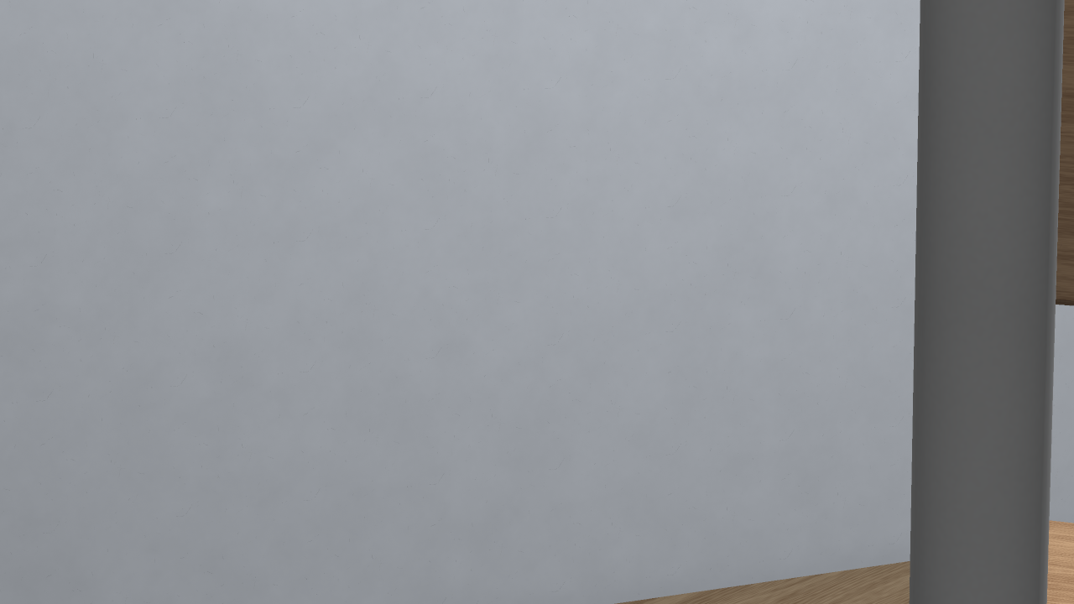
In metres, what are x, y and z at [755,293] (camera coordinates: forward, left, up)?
(3.456, -0.247, 0.010)

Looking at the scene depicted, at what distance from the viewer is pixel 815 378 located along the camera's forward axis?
3.509 meters

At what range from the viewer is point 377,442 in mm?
3318

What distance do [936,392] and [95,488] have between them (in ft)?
9.683

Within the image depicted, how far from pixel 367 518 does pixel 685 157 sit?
0.529 m

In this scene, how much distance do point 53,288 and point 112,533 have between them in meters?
0.275

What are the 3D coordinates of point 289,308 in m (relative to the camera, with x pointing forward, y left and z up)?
(3.247, 0.263, -0.007)

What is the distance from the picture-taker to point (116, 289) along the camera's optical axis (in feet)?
10.400

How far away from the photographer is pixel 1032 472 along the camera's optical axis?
0.306 metres

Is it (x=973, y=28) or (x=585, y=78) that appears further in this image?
(x=585, y=78)

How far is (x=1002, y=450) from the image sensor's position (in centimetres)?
30.4

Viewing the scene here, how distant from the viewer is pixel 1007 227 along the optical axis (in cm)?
29.8

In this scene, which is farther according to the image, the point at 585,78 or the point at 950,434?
the point at 585,78

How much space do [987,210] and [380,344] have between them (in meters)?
3.005

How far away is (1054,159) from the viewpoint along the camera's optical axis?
300mm

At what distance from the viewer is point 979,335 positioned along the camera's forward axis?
0.988 ft

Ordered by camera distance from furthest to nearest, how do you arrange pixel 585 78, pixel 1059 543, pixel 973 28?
pixel 585 78, pixel 1059 543, pixel 973 28

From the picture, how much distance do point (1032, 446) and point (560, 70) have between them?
3.015 meters

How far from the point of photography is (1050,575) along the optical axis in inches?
83.07

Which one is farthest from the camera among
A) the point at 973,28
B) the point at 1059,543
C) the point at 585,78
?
the point at 585,78

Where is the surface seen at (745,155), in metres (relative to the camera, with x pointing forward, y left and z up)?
(3.415, -0.233, 0.163)
